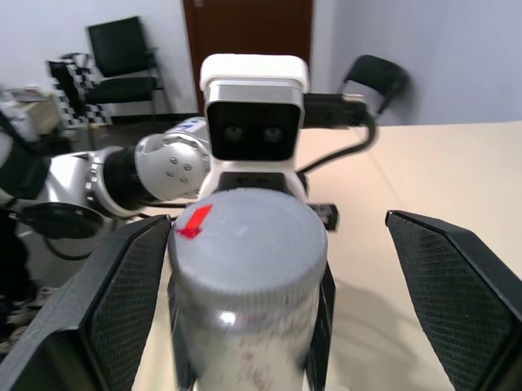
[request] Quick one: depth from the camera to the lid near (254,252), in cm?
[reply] around 8.6 cm
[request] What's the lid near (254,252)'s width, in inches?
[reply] around 1.7 in
